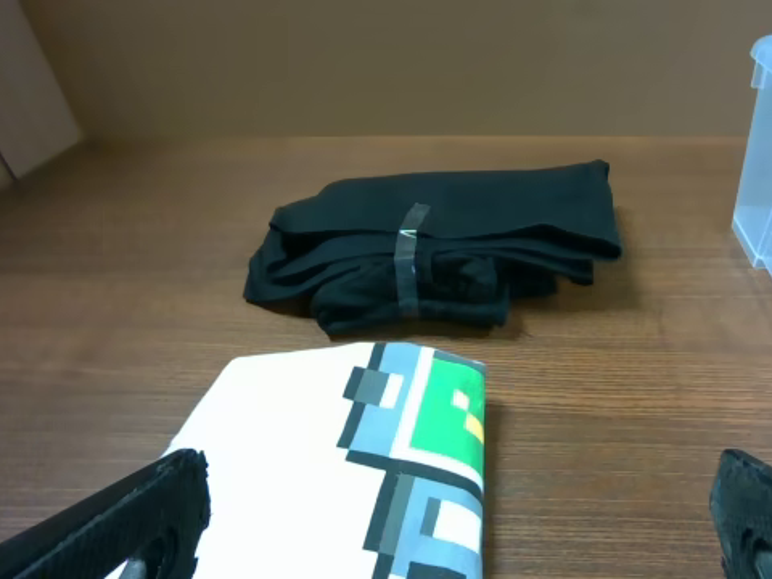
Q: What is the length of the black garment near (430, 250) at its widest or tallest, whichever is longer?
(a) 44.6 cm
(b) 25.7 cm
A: b
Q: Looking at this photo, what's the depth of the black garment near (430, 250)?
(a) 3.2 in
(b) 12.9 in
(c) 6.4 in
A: b
